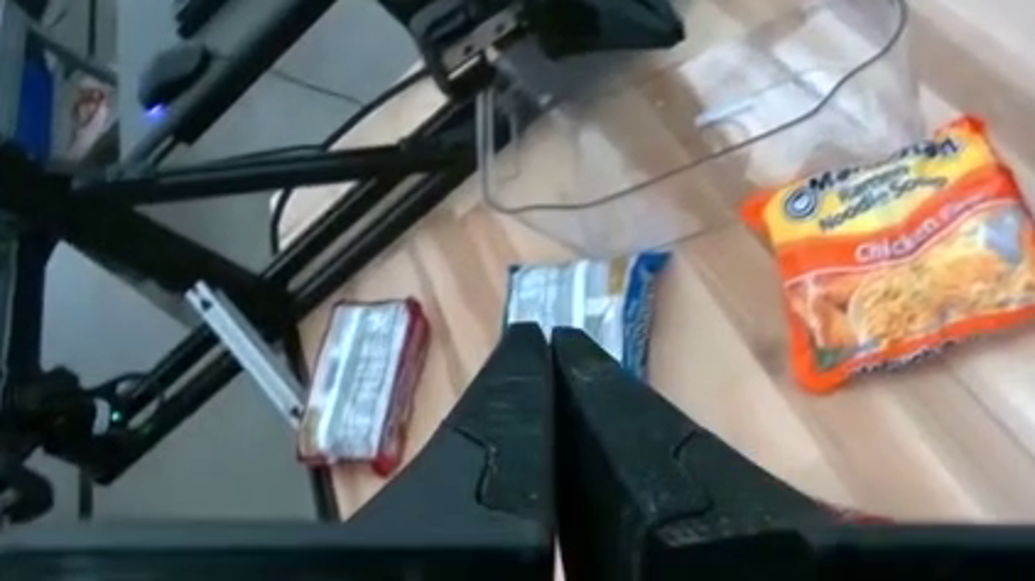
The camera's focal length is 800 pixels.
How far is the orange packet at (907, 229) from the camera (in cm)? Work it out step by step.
Actual span: about 9.9 cm
Edges: (887, 160), (943, 346)
Apparent span = sqrt((943 - 887)^2 + (346 - 160)^2) = 194 px
Distance = focal length * actual span / apparent span = 800 * 9.9 / 194 = 40.8 cm
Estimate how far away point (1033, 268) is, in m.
0.361
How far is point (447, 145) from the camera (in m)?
0.650
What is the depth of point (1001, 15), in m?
0.459
